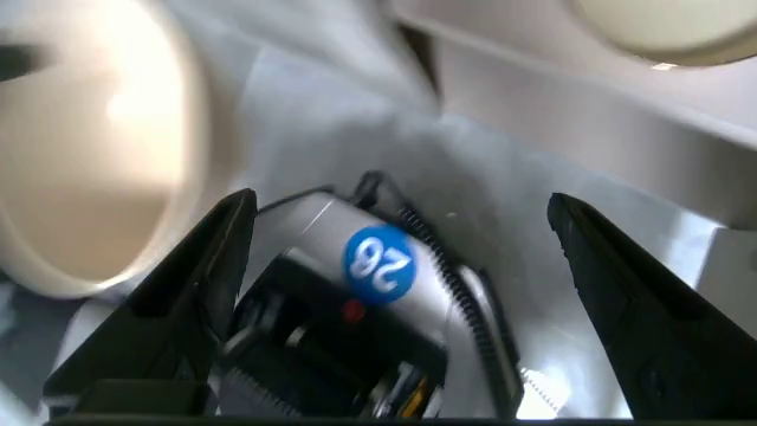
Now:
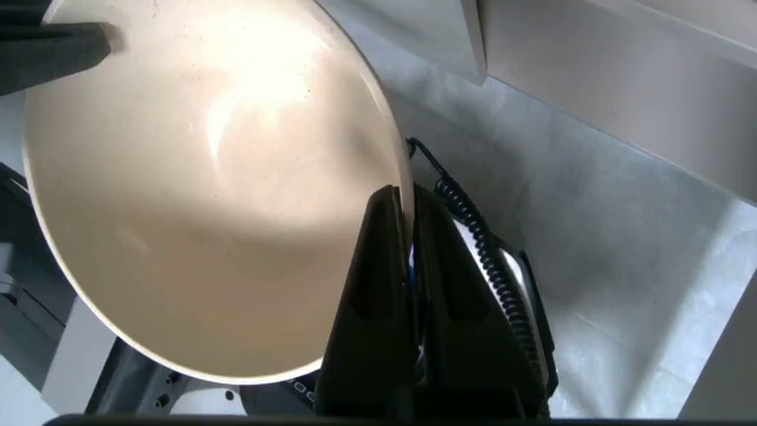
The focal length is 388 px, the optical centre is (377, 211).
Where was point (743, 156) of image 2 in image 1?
[670, 168]
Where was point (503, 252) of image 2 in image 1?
[464, 267]
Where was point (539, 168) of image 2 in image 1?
[504, 190]
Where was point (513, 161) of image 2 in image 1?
[480, 185]
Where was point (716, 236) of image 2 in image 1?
[669, 242]
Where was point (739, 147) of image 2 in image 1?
[665, 160]
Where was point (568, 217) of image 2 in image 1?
[534, 234]
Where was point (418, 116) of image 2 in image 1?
[390, 150]
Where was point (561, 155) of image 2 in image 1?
[522, 177]
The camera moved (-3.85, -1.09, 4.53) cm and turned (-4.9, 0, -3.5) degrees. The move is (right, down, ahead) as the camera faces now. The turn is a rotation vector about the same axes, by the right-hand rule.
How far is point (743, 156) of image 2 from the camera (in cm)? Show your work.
Same point in image 1: (670, 168)
Lens distortion: small
Without the rotation = (670, 168) rotated by (4.9, 0, 3.5) degrees = (676, 152)
Shift in x = 676 - 743 = -67 px
Pixels from centre = 676 - 377 = 299 px
Depth = (focal length * move right - pixels from centre * move ahead) / shift = (388 * (-3.85) - 299 * 4.53) / (-67) = (-1493.8 - 1354.47) / (-67) = -2848.27 / (-67) = 42.5 cm
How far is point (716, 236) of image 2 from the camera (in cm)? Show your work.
Same point in image 1: (669, 242)
Lens distortion: small
Without the rotation = (669, 242) rotated by (4.9, 0, 3.5) degrees = (666, 226)
Shift in x = 666 - 716 = -50 px
Pixels from centre = 666 - 377 = 289 px
Depth = (focal length * move right - pixels from centre * move ahead) / shift = (388 * (-3.85) - 289 * 4.53) / (-50) = (-1493.8 - 1309.17) / (-50) = -2802.97 / (-50) = 56.1 cm
